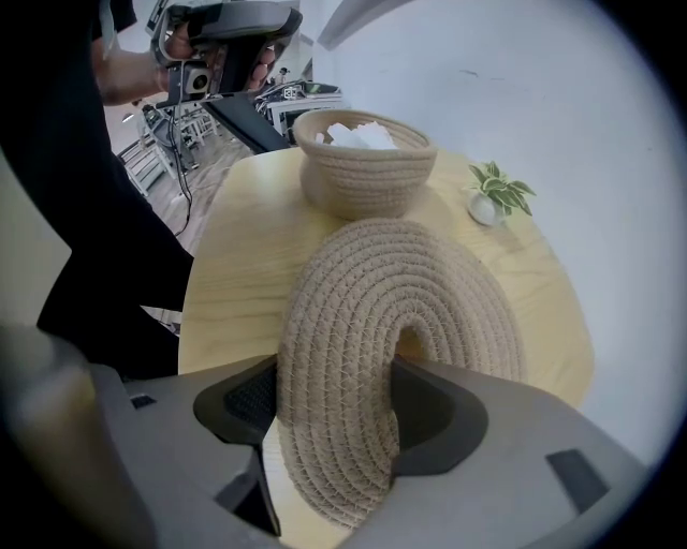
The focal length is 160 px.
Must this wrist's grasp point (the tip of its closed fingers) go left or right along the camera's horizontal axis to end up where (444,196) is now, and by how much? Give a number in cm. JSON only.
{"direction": "right", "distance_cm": 16.9}

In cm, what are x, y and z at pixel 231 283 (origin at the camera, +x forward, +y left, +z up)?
(14.5, 11.3, -0.9)

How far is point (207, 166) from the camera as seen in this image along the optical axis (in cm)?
168.3

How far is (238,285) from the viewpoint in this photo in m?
0.145

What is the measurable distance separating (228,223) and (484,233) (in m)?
0.355

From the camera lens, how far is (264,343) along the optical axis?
4.77 inches

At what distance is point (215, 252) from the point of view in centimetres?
16.3

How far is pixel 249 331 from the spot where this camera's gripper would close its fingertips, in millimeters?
76

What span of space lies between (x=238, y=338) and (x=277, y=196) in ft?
0.615

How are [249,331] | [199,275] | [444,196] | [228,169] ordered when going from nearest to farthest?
[249,331] → [199,275] → [444,196] → [228,169]

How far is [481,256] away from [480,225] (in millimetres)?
62

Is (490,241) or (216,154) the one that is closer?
(490,241)

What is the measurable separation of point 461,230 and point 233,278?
0.916ft

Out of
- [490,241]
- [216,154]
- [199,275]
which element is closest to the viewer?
[199,275]

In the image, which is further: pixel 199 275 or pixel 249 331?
pixel 199 275

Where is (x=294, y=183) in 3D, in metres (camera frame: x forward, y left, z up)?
(0.223, 0.074, 0.139)

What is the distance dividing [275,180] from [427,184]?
24.9cm

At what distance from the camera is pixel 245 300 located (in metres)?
0.138

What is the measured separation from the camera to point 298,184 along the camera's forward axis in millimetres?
222

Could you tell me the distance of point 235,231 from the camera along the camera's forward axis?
0.178 m

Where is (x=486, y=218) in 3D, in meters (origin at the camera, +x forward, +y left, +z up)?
(0.174, -0.198, 0.078)

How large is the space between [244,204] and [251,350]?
196 mm

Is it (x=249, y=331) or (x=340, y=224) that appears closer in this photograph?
(x=249, y=331)

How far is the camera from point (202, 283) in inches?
5.66

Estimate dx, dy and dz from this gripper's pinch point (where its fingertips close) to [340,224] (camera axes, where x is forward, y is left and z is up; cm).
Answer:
(7.5, -0.4, 11.1)

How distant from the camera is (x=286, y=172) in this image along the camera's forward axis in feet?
0.789
